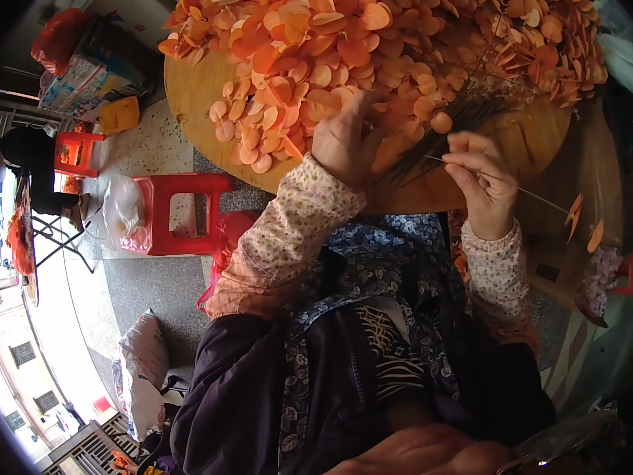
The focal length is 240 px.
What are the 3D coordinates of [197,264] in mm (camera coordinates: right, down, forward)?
(-651, 150, 1210)

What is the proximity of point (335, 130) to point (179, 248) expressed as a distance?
0.79 m

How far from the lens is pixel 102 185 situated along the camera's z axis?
4.383ft

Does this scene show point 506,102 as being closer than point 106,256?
Yes

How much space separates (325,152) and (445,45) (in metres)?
0.31

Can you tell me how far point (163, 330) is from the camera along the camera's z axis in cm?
130.2

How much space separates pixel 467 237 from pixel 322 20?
1.073ft

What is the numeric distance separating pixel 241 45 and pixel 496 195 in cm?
41.8

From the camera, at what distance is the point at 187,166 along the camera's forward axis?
3.814ft

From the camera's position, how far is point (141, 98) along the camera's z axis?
1164mm

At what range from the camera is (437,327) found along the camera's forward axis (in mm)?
227

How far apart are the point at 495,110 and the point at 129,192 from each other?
98.9cm

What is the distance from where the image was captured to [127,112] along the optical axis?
109.2 cm

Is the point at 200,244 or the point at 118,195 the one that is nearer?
the point at 118,195

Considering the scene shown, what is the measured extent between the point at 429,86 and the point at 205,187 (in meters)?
0.90

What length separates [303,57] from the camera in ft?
0.86

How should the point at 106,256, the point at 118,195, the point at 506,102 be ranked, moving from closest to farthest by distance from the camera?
the point at 506,102 → the point at 118,195 → the point at 106,256

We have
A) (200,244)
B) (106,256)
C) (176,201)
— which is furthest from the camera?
(106,256)

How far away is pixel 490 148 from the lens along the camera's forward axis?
0.610 ft

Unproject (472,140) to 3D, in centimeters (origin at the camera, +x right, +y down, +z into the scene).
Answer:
(15.9, -9.9, 19.6)

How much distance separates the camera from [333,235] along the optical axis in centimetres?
47.2

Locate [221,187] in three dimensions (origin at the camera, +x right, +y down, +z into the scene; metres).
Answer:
(-0.435, -0.223, 1.029)
